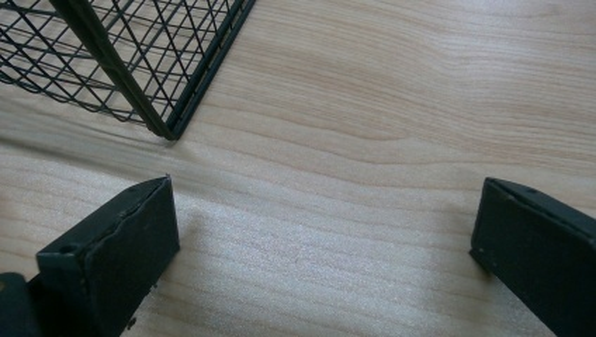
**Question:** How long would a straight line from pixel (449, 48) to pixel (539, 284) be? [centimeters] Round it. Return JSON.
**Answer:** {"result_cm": 10}

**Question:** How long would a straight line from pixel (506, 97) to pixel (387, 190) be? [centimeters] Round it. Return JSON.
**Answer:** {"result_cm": 7}

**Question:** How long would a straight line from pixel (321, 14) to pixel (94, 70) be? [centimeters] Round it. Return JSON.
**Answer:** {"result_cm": 10}

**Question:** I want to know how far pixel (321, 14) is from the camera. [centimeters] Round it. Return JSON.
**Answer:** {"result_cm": 14}

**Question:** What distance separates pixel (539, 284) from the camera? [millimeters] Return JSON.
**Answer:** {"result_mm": 65}

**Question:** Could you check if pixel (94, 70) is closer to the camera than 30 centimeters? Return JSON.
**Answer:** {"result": true}

